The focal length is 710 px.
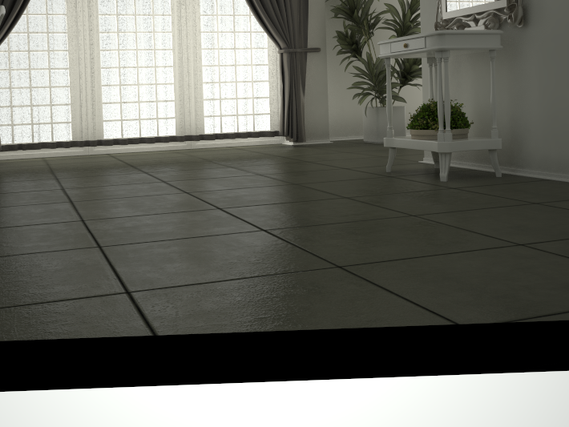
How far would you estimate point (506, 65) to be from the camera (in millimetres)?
4011

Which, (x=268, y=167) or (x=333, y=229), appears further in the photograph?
(x=268, y=167)

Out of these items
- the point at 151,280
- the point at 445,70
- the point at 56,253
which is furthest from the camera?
the point at 445,70

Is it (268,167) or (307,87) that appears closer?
(268,167)

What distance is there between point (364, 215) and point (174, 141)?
4.13 meters

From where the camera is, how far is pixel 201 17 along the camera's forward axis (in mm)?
6573

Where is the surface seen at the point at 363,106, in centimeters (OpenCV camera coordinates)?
(86, -117, 769)

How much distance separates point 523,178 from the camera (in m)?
3.86

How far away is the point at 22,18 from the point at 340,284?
17.0 feet

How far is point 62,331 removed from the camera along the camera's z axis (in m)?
1.52

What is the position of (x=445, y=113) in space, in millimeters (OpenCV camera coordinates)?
(862, -534, 3776)

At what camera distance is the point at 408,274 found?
6.27 ft

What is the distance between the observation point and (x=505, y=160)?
4.13 meters

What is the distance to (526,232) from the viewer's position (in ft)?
7.91

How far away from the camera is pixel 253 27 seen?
6.72 m

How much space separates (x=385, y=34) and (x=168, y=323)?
664 cm

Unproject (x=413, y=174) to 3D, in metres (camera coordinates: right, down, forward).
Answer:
(0.76, -0.23, 4.21)

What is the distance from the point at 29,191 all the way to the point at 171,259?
6.91ft

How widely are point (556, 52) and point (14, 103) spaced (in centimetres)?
447

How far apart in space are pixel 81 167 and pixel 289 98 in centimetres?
223

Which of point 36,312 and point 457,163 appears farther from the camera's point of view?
point 457,163

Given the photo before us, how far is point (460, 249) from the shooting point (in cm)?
219

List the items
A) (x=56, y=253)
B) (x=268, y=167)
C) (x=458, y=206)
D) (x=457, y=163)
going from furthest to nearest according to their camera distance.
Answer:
(x=268, y=167), (x=457, y=163), (x=458, y=206), (x=56, y=253)
